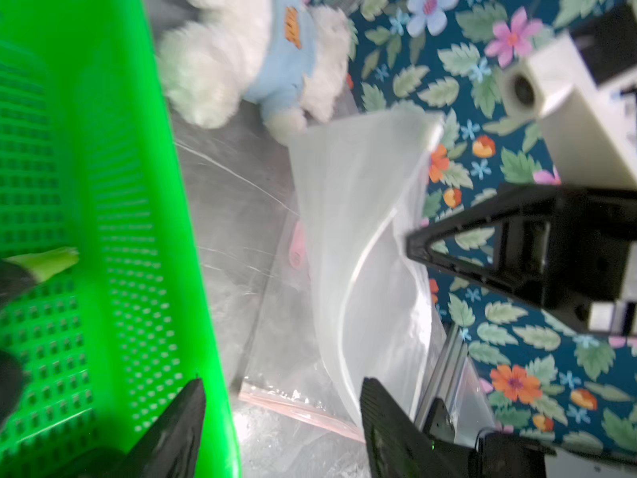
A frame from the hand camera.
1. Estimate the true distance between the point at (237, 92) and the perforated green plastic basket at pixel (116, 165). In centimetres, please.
12.1 cm
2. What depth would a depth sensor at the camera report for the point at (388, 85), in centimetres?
60.9 cm
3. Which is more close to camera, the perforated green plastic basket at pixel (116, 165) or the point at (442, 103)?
The perforated green plastic basket at pixel (116, 165)
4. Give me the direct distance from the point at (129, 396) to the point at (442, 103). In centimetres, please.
65.2 cm
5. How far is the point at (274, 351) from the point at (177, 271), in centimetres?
17.3 cm
